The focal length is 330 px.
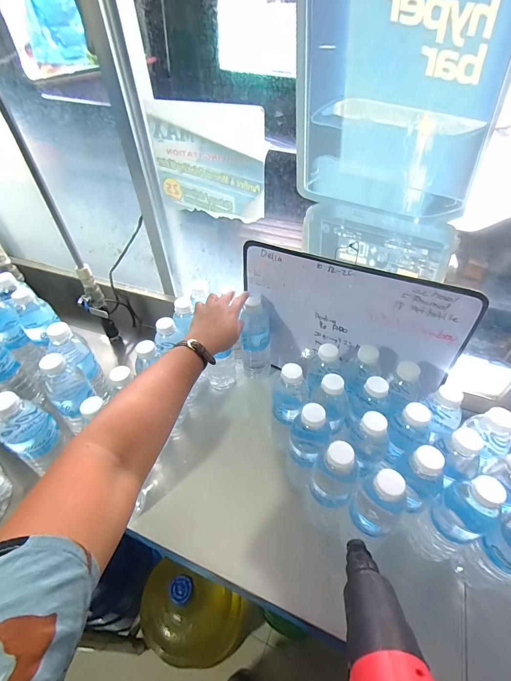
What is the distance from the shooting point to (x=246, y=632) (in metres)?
1.017

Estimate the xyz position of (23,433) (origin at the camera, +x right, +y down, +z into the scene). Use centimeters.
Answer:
(-35.3, 14.1, 50.1)

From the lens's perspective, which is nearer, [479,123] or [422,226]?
[479,123]

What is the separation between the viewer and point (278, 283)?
0.612 metres

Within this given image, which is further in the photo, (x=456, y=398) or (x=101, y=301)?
(x=101, y=301)

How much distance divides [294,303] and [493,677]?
0.575 m

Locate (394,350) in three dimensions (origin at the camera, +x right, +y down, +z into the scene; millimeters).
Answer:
(244, 18, 576)

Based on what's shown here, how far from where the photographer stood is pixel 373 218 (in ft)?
1.605

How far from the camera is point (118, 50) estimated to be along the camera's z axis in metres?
0.470

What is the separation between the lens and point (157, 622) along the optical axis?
80.2 cm

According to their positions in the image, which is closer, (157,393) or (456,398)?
(157,393)

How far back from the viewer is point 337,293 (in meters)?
0.561

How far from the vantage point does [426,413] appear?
0.434m

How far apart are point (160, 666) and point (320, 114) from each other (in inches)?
66.46

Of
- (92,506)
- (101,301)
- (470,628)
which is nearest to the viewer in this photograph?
(92,506)

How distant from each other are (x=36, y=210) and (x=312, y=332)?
1011 mm

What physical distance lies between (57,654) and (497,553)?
45.3cm

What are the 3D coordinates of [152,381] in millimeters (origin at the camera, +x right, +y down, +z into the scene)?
(-118, 47, 377)

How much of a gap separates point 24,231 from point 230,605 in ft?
4.089

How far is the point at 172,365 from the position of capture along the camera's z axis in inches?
16.16

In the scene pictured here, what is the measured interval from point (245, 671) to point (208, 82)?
142.7 cm

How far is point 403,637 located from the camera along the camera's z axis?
298mm

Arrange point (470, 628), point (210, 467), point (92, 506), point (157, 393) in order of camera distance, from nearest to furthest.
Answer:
1. point (92, 506)
2. point (157, 393)
3. point (470, 628)
4. point (210, 467)
